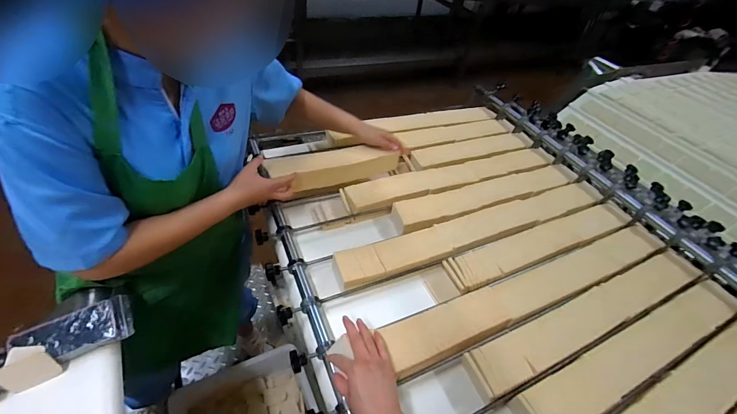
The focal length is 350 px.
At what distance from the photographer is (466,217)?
845 mm

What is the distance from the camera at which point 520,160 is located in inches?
40.22

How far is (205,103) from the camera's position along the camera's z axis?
57.7 centimetres

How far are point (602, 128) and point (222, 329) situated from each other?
1.530 metres

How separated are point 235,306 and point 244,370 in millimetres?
401

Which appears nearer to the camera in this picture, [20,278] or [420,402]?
[420,402]

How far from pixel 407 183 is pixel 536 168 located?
1.278ft

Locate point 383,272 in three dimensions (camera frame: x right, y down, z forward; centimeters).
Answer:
(3.1, 13.2, 69.5)

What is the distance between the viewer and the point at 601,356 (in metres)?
0.588

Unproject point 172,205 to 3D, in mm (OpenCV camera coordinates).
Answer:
(-346, -2, 611)

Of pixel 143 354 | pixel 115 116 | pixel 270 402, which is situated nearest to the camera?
pixel 115 116

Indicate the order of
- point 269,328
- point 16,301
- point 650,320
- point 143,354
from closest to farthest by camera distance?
point 650,320 < point 143,354 < point 269,328 < point 16,301

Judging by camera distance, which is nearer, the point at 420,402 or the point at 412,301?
the point at 420,402

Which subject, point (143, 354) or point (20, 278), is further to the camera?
point (20, 278)

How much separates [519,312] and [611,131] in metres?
1.044

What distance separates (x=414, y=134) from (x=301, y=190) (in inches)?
17.43

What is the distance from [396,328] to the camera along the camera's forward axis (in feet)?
2.052

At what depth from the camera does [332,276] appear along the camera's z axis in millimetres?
757

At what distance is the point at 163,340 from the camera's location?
91.1 cm

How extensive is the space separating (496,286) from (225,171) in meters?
0.589

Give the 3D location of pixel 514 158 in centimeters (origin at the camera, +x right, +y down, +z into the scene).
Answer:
(43.5, -14.5, 103.1)

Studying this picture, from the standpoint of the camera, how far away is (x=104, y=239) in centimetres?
51.5

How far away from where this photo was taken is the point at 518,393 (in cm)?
56.8
